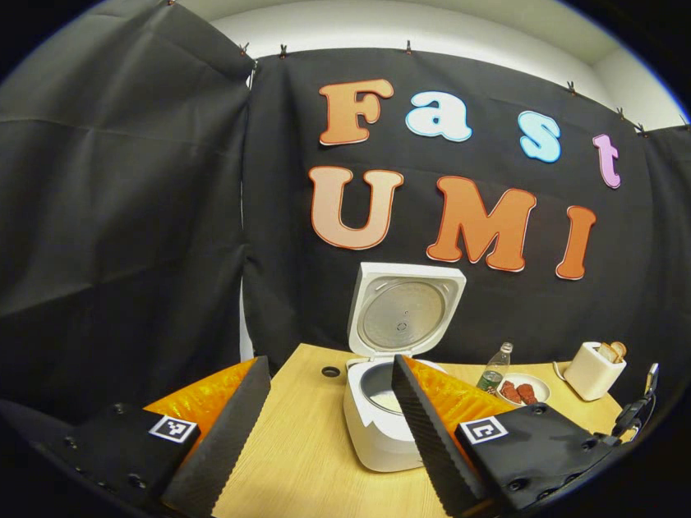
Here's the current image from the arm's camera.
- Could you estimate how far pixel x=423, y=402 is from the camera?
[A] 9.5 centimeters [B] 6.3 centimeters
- [A] 9.5 centimeters
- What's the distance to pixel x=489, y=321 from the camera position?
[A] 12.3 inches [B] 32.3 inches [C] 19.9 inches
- [B] 32.3 inches
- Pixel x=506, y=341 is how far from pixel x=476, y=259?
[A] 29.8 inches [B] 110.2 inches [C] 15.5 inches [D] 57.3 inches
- [C] 15.5 inches
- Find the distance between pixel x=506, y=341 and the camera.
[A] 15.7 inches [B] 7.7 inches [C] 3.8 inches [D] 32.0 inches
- [D] 32.0 inches
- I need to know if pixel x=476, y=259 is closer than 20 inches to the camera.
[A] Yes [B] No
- [B] No
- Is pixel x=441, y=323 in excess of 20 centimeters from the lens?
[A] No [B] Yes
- [B] Yes
